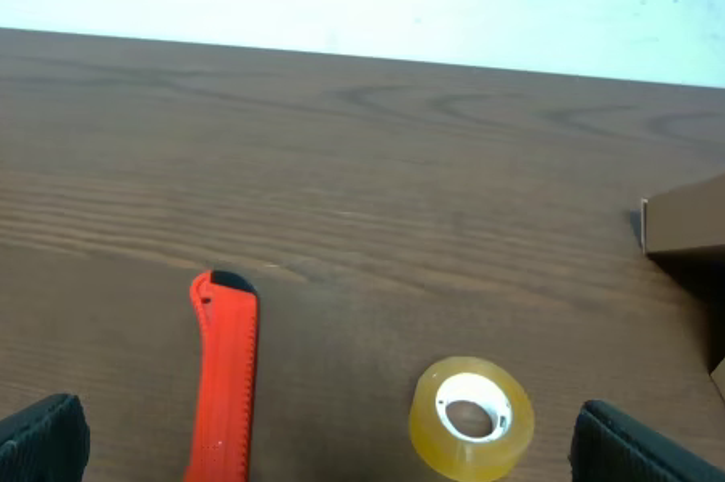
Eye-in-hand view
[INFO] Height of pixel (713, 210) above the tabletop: 6.3 cm
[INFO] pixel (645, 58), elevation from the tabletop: 2.9 cm
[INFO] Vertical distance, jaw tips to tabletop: 14.1 cm
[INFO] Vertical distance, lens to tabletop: 23.0 cm
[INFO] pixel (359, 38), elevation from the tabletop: 2.3 cm
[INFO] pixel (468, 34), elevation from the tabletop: 3.7 cm
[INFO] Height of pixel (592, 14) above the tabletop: 6.7 cm
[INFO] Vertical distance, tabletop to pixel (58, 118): 0.0 cm
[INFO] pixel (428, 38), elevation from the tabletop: 2.9 cm
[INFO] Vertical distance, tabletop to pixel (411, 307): 0.0 cm
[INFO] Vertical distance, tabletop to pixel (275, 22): 3.2 cm
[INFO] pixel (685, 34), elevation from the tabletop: 5.6 cm
